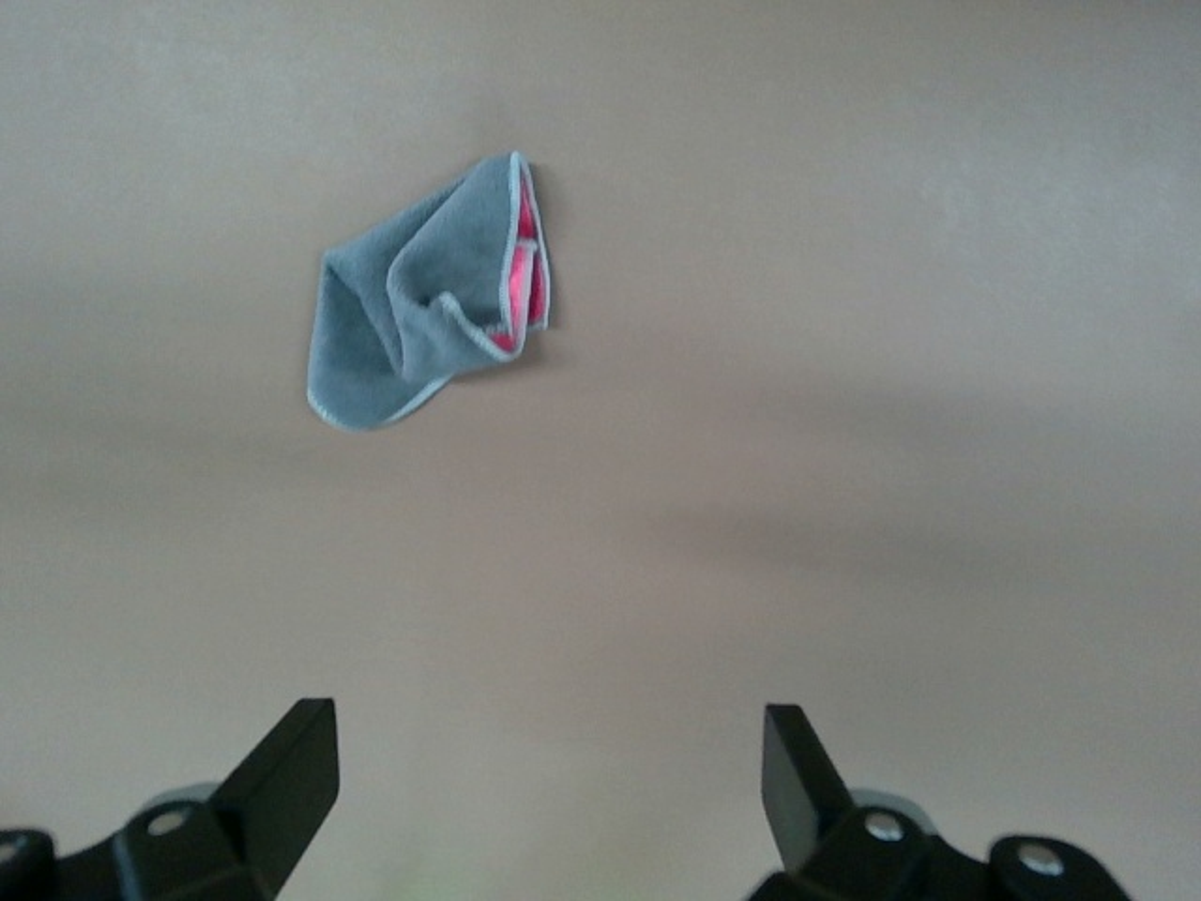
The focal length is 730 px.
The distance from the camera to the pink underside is 451 millimeters.
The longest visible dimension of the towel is 167 millimeters.
